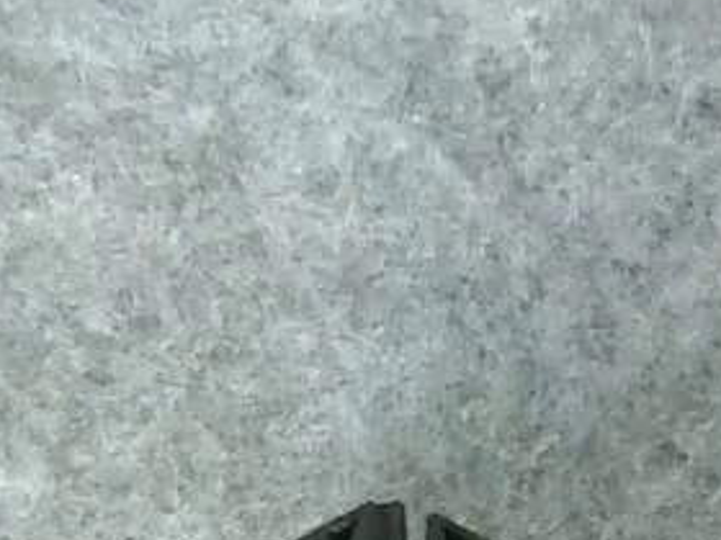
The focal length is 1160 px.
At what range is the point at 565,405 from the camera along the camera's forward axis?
0.451 feet

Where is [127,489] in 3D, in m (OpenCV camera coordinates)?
(-0.028, 0.027, 0.144)

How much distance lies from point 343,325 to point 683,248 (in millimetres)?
43

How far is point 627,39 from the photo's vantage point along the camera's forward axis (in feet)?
0.473

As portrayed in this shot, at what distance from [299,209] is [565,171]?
3.3 centimetres

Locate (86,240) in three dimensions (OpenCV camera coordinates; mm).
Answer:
(-34, -3, 150)

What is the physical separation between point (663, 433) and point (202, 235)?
6.2 cm

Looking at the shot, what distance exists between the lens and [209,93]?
151 mm

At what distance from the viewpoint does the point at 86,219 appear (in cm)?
15.1

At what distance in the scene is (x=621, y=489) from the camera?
0.441 ft

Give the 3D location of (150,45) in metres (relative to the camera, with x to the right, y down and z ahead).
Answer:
(-0.026, -0.028, 0.153)

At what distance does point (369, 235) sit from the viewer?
0.145 meters

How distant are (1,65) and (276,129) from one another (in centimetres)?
3.6

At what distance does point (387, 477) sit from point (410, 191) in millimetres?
35

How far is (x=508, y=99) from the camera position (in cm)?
14.5

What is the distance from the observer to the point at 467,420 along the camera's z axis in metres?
0.139

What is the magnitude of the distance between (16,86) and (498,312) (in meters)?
0.067

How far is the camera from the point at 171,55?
0.153 meters
